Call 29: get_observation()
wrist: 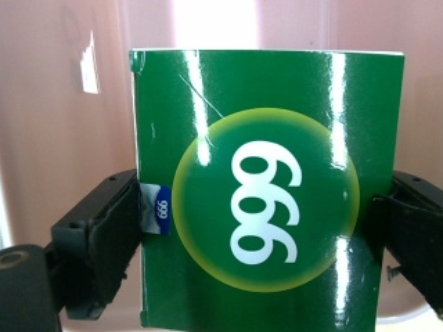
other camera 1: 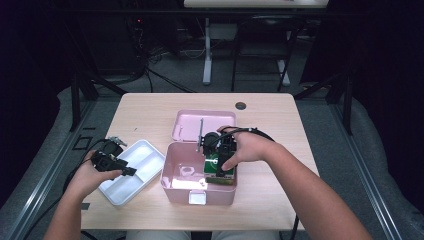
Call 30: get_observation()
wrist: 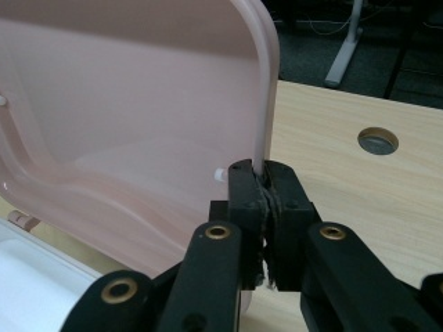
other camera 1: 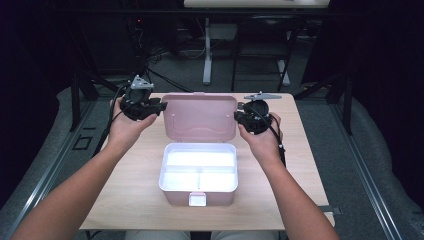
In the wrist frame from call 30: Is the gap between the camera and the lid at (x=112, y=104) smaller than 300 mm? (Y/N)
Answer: Y.
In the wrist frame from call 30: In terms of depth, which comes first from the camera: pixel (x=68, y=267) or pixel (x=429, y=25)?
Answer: That's pixel (x=68, y=267).
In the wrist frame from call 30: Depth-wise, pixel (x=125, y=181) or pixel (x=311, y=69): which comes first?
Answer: Pixel (x=125, y=181).
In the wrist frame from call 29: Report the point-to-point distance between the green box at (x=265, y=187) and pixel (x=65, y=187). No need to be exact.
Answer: Roughly 190 mm in a straight line.
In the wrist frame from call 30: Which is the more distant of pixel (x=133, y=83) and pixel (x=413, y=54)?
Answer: Pixel (x=413, y=54), it's more distant.
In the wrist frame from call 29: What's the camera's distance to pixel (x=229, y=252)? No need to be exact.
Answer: It's 86 mm away.
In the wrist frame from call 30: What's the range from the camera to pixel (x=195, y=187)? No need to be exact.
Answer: 167 mm or so.
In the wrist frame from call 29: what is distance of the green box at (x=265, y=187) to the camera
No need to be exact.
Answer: Its depth is about 82 mm.
